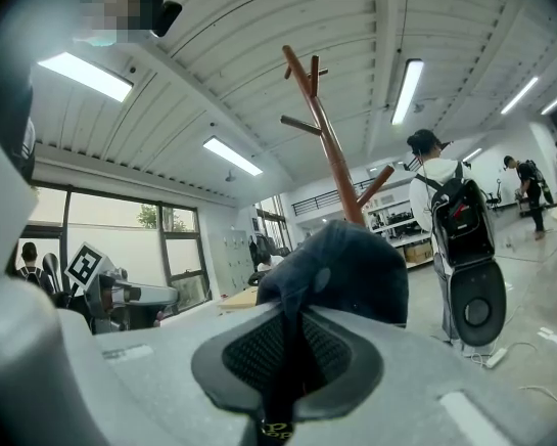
If you stretched a string from the coat rack at (324, 133) straight to point (175, 315), how long would it be in feet? Tell me briefly. Looks like 11.3 feet.
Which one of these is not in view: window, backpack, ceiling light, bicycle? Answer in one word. Bicycle
What is the depth value of the coat rack at (324, 133) in feet? Tell me briefly. About 0.9 feet from the camera.
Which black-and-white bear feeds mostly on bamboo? The giant panda feeds mostly on bamboo.
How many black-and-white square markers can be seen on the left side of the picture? There is one black-and-white square marker.
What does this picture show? A wide-angle view of a bright indoor workspace shows a dark cap on a pale surface, a brown wooden stand with pegs, and people wearing backpacks.
